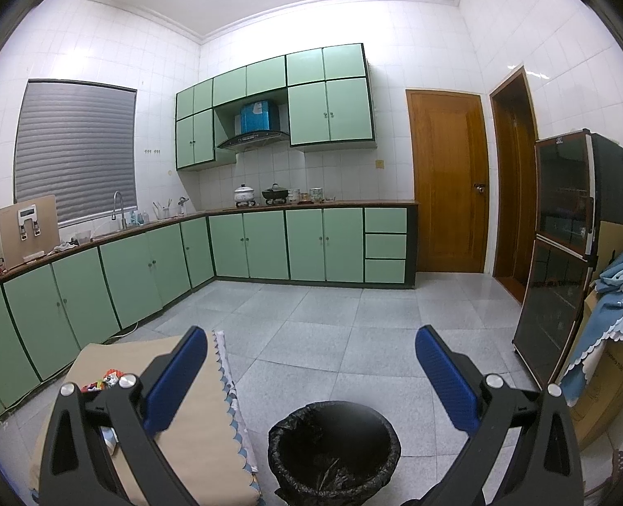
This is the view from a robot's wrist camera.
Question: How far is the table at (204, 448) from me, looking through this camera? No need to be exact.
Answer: 13 in

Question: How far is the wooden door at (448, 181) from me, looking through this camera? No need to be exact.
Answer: 89 in

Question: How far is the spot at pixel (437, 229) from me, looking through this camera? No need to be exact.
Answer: 95 in

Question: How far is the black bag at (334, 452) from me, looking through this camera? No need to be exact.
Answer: 25 in

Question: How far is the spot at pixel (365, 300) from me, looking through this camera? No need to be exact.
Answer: 80 in

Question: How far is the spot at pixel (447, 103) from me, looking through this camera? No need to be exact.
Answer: 80 in

